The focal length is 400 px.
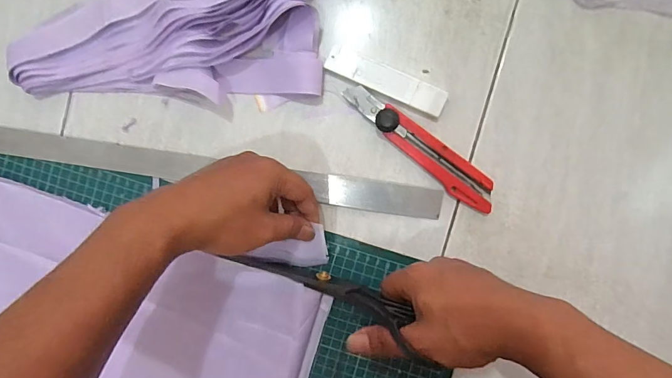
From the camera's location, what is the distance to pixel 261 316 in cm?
37.7

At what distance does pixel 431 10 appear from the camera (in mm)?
372

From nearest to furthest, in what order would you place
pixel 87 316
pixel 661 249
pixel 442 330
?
pixel 87 316
pixel 442 330
pixel 661 249

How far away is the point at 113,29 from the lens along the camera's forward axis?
0.390 m

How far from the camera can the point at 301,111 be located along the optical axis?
38.8 cm

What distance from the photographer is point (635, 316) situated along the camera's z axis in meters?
0.365

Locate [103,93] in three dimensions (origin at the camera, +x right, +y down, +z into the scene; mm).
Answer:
(-234, -97, 407)

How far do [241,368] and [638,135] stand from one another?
0.429 meters

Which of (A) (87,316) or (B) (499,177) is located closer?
(A) (87,316)

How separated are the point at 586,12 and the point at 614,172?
14.7 centimetres

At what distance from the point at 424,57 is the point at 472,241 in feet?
0.589

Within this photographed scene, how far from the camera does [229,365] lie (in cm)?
39.1

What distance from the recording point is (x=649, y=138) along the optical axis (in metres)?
0.359

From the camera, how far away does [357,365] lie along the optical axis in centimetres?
39.5

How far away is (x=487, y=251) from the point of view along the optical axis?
379mm

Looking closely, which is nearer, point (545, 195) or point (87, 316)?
point (87, 316)

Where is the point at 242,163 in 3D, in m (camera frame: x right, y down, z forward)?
(-0.070, -0.019, 0.303)

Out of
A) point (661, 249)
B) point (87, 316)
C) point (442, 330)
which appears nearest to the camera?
point (87, 316)

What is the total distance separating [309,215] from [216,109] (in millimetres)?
146

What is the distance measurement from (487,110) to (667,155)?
0.163 metres

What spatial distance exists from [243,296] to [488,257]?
0.778ft

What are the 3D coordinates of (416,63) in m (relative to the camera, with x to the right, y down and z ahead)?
(0.076, -0.118, 0.375)

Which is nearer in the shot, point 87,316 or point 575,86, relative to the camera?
point 87,316
